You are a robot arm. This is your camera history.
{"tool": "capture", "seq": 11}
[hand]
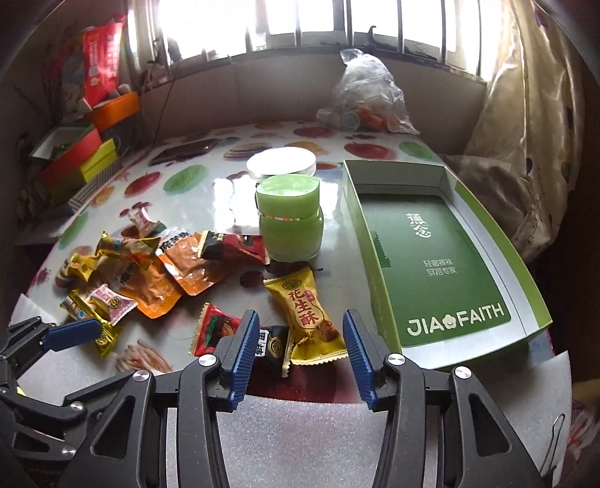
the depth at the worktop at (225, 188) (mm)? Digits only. 305
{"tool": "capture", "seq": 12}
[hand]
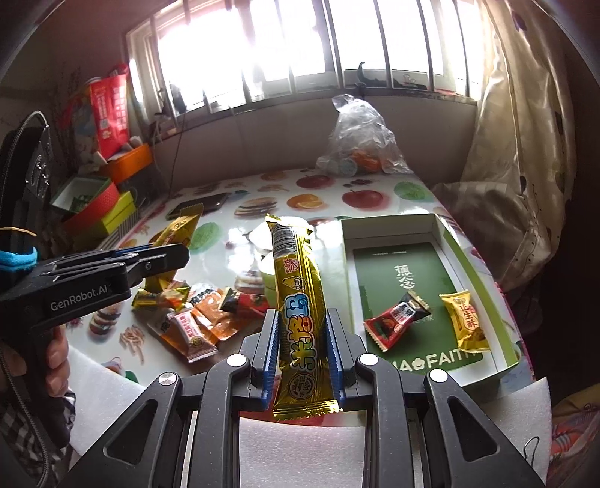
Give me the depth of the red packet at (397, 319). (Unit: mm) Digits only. 205
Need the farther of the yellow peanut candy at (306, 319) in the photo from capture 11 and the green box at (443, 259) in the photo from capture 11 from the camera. green box
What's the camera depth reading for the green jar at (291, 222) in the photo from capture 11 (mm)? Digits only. 169
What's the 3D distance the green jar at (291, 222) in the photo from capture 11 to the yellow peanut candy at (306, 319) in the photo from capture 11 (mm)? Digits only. 71
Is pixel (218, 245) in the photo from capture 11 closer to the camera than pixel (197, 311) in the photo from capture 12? yes
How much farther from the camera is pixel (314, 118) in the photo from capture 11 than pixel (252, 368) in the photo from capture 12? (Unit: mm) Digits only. 485
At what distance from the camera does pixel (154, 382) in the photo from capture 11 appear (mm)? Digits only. 63
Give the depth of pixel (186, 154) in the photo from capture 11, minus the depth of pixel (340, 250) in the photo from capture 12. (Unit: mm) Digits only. 110
